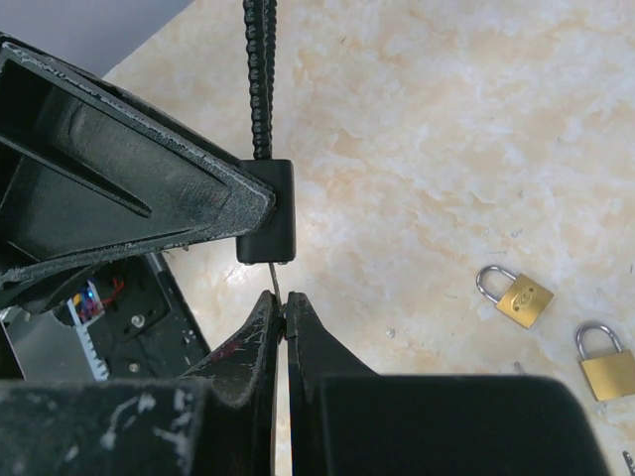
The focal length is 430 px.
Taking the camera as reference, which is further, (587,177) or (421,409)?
(587,177)

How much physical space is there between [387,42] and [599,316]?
34.6cm

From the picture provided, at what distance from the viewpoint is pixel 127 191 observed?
0.404 feet

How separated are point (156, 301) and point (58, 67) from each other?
1.287ft

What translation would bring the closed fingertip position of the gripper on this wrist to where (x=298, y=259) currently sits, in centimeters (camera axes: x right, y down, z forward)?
(-1.0, 0.1, 29.6)

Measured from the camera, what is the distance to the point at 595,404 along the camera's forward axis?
1.138 ft

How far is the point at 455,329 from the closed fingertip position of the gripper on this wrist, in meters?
0.281

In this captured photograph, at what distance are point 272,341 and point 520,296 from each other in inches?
12.85

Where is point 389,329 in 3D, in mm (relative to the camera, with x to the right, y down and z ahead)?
(67, 86, 403)

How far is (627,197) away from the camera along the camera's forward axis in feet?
1.245

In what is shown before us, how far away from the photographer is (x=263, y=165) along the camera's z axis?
12.6 centimetres

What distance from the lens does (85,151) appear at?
122 millimetres

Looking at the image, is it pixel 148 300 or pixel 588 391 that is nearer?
pixel 588 391

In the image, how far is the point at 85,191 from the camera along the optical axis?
124mm

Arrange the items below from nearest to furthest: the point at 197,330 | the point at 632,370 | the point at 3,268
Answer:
the point at 3,268 → the point at 632,370 → the point at 197,330

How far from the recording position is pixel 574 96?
0.414 m

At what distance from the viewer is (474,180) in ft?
1.369

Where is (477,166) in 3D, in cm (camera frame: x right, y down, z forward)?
(15.4, -6.9, 42.0)

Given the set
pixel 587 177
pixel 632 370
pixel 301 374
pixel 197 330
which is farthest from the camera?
pixel 197 330

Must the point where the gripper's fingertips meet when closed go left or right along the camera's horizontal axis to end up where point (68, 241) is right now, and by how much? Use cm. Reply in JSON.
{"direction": "left", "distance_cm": 6.6}

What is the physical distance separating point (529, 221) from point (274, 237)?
33.7 cm

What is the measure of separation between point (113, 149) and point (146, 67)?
0.528m

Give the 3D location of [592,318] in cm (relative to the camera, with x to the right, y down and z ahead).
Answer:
(22.8, 6.7, 36.3)

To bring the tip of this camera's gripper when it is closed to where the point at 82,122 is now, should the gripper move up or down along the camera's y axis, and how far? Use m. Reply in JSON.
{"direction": "up", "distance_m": 0.055}

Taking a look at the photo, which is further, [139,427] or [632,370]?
[632,370]

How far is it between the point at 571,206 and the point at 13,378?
0.426 metres

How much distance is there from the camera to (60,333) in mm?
495
